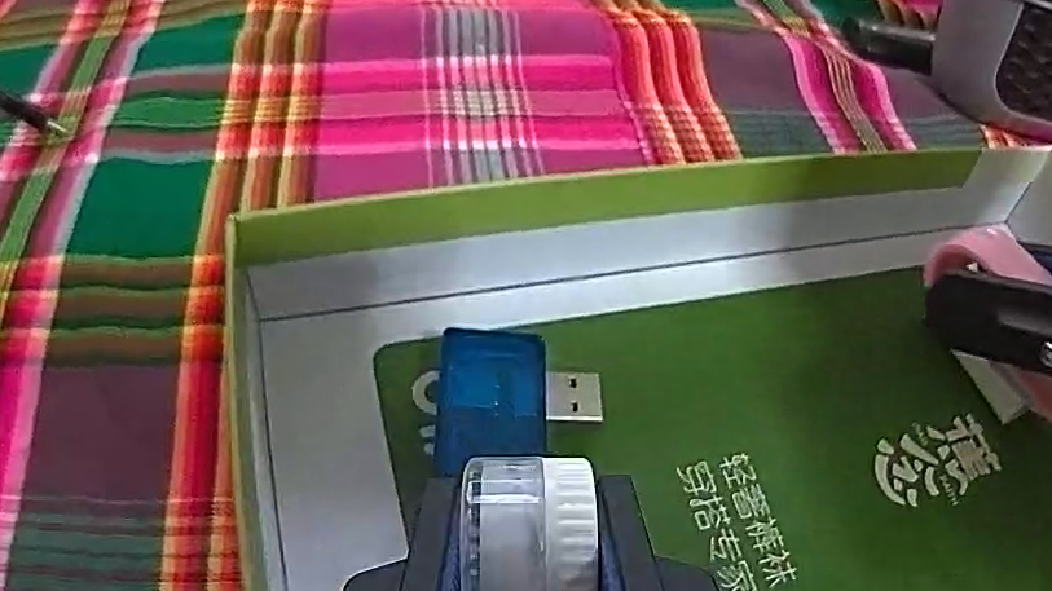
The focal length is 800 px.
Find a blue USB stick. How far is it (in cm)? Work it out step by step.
Location: (493, 382)
Edge pixels: (432, 402), (546, 402)
Size in the image = 546 - 432 = 114 px
Physical size ~ 2.2 cm
Distance from the camera = focal length * physical size / size in the image = 800 * 2.2 / 114 = 15.4 cm
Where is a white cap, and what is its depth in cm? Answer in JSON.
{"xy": [572, 547], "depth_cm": 10.3}
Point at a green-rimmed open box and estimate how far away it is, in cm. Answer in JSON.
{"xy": [598, 224], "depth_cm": 18.4}
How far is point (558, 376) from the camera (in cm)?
17.2
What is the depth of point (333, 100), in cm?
23.6
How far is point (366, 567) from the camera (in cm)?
14.6
